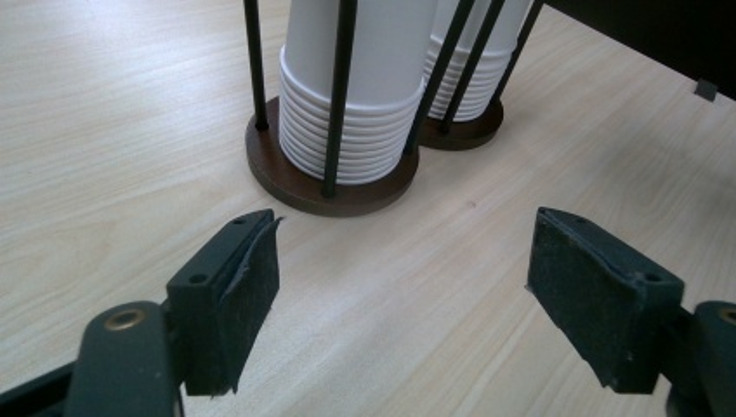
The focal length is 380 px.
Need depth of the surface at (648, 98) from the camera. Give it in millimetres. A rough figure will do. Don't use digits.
three hundred eighty-three millimetres
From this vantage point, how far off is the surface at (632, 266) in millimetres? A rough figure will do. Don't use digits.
seventy millimetres
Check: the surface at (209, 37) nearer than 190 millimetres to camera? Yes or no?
no
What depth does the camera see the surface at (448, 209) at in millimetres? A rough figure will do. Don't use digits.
two hundred thirty-one millimetres
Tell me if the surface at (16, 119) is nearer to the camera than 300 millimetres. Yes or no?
yes
